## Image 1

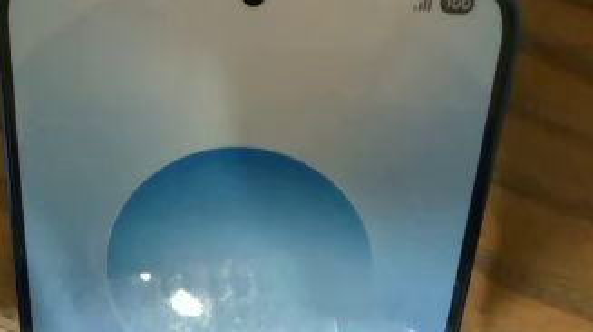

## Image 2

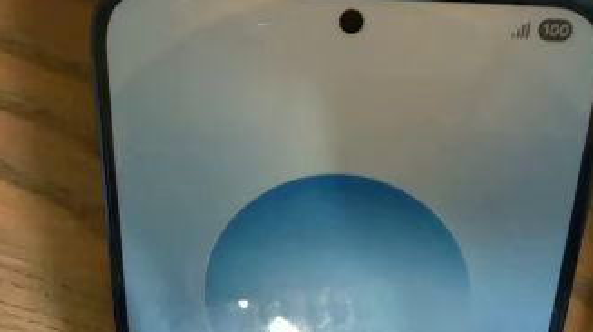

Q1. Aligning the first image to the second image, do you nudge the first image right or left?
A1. right

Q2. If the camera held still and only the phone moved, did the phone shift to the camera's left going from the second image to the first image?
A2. yes

